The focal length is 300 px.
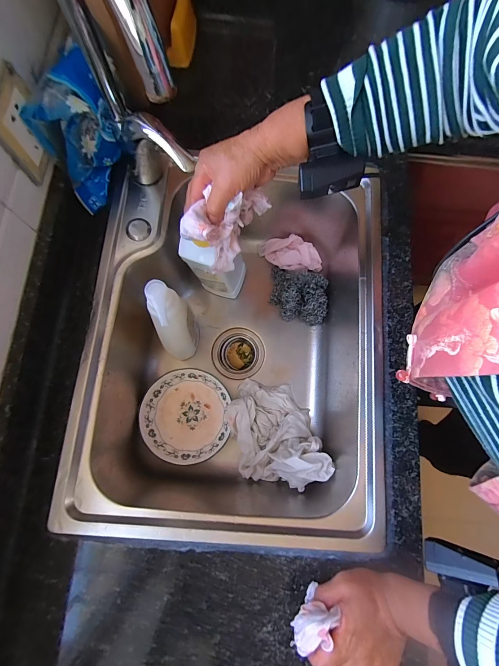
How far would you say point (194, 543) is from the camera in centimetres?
36.6

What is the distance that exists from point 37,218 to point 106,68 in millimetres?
196

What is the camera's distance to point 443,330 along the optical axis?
0.223m

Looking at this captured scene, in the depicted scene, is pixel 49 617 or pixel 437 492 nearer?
pixel 49 617

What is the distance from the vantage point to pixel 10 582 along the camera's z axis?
34.1 centimetres

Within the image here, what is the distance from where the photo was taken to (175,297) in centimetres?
44.1

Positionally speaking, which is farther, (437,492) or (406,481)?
(437,492)

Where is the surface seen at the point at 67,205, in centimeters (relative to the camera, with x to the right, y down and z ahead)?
(-26.3, -18.2, 44.3)

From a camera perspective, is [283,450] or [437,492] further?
[437,492]

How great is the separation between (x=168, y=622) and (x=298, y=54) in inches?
35.86

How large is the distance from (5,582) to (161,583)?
17.9 cm

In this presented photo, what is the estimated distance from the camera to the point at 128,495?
41.9 centimetres

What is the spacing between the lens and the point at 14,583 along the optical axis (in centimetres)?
34.4

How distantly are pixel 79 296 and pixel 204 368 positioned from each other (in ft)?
0.883

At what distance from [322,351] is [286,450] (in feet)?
0.728

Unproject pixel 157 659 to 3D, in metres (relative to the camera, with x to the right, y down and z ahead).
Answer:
(-0.108, 0.388, 0.334)

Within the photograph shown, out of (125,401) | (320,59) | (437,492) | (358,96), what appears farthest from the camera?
(437,492)

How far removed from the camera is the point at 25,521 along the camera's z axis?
36.4cm

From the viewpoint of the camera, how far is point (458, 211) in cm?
135.6

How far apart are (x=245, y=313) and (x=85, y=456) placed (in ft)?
1.287

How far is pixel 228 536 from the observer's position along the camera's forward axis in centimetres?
36.7

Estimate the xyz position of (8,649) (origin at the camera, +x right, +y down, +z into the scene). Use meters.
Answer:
(-0.283, 0.373, 0.335)

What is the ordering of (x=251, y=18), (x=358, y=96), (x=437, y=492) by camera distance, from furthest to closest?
(x=437, y=492) > (x=251, y=18) > (x=358, y=96)
